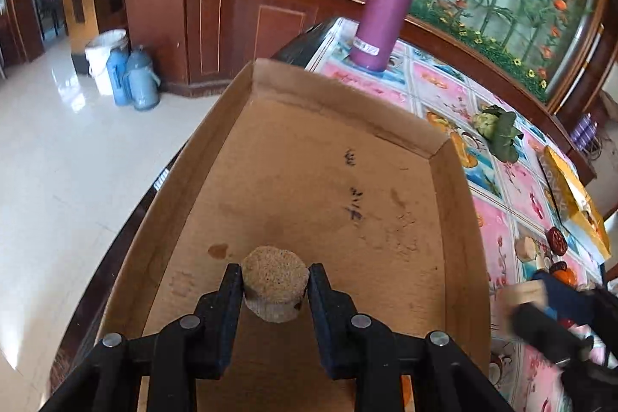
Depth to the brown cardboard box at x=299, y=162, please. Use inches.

Close to 8 in.

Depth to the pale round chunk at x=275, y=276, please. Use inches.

Close to 4 in.

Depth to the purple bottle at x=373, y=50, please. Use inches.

Close to 12 in.

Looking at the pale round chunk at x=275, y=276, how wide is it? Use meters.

About 0.03 m across.

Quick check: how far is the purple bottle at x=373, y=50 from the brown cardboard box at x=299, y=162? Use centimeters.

Roughly 26 cm.

